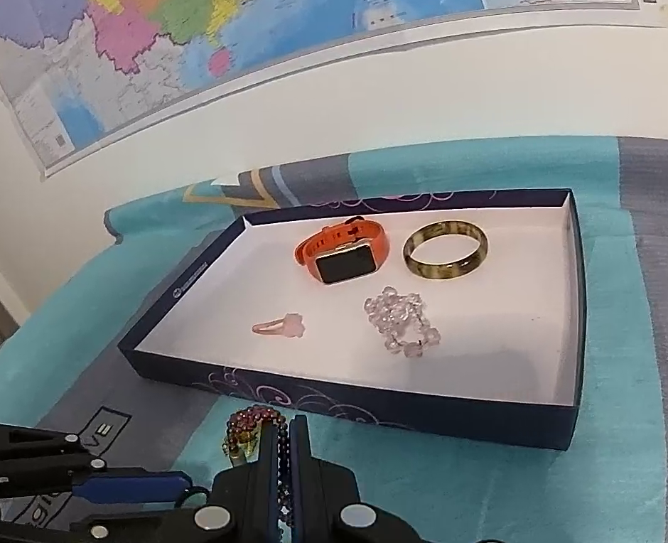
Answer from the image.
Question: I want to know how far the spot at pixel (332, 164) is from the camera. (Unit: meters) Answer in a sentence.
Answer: In camera coordinates, the spot at pixel (332, 164) has a depth of 0.430 m.

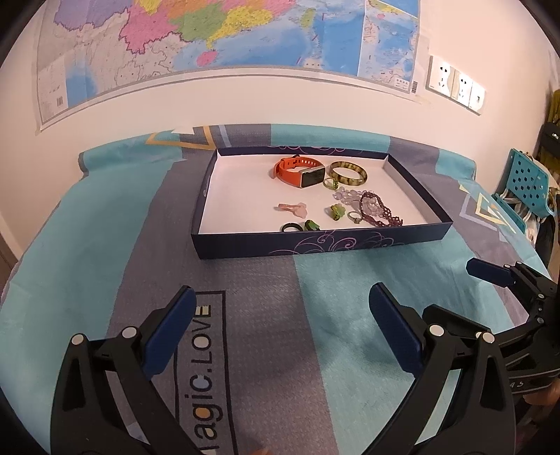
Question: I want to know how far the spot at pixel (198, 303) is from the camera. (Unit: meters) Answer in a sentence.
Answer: In camera coordinates, the spot at pixel (198, 303) has a depth of 0.155 m.

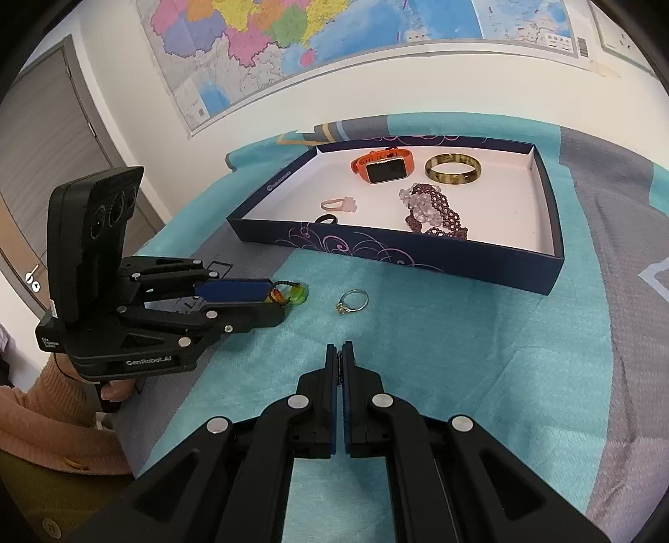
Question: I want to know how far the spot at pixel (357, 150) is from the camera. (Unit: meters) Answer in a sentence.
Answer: In camera coordinates, the spot at pixel (357, 150) has a depth of 0.311 m.

